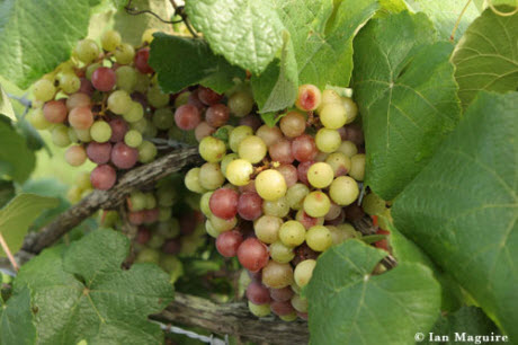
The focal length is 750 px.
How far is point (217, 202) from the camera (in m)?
0.490
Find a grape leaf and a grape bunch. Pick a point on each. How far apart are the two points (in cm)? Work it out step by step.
Grape leaf: pixel (403, 97), depth ≈ 46.9 cm
Grape bunch: pixel (276, 186), depth ≈ 47.0 cm
Difference in the image plane ≈ 9.8 cm
Depth difference = 47.0 - 46.9 = 0.1 cm
Total distance = sqrt(difference in the image plane^2 + depth difference^2) = sqrt(9.8^2 + 0.1^2) = 9.8 cm
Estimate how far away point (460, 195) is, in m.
0.428
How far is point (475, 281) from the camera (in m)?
0.415
